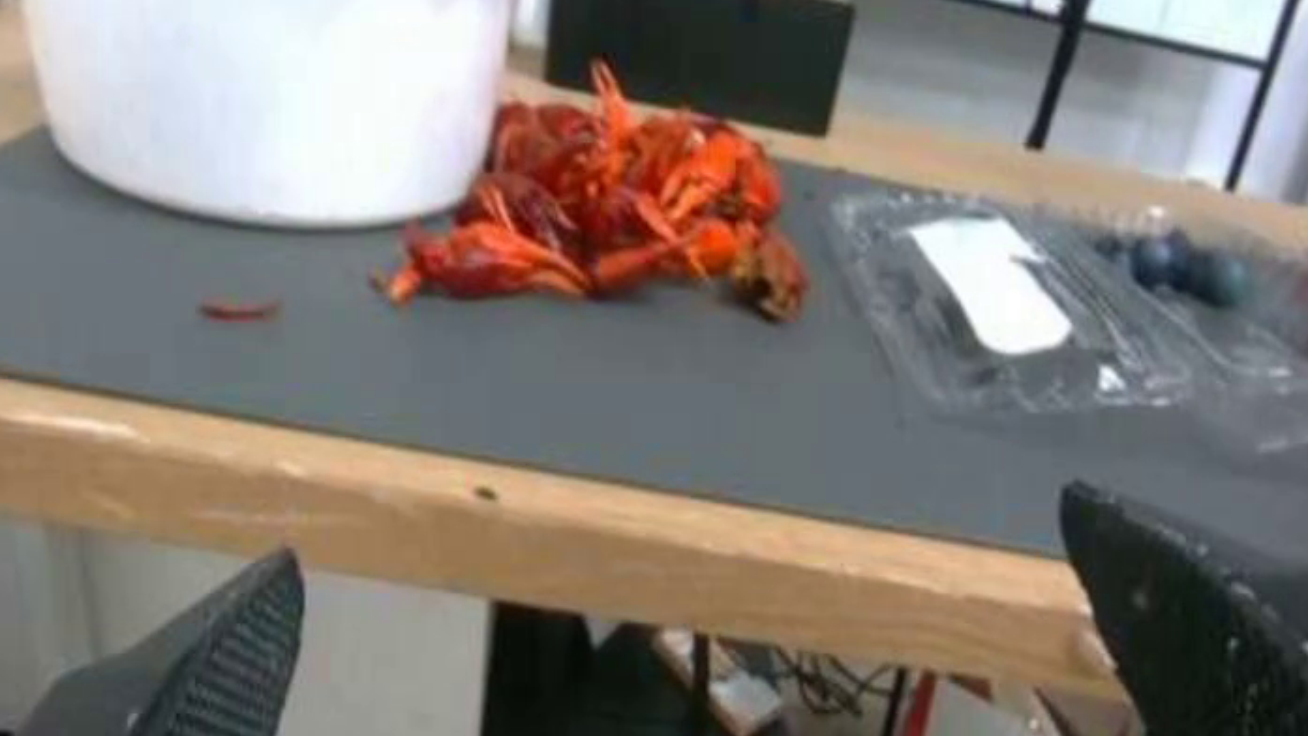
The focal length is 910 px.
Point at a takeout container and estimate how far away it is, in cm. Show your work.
Pixel: (273, 38)
Edge pixels: (24, 12), (507, 38)
Apparent size = sqrt((507 - 24)**2 + (38 - 12)**2) = 484 px
Real size ~ 18.2 cm
Distance = focal length * real size / apparent size = 910 * 18.2 / 484 = 34.2 cm
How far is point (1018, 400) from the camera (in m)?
0.344
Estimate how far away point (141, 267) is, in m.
0.304
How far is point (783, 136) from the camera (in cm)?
70.1
